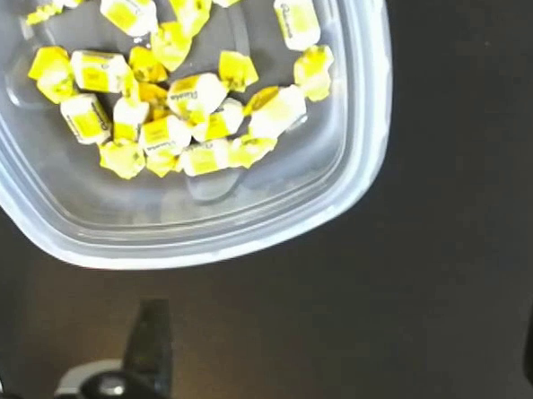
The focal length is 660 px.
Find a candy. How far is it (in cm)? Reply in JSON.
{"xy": [84, 114], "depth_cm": 30.2}
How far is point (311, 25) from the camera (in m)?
0.27
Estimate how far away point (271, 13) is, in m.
0.28
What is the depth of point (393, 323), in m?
0.35
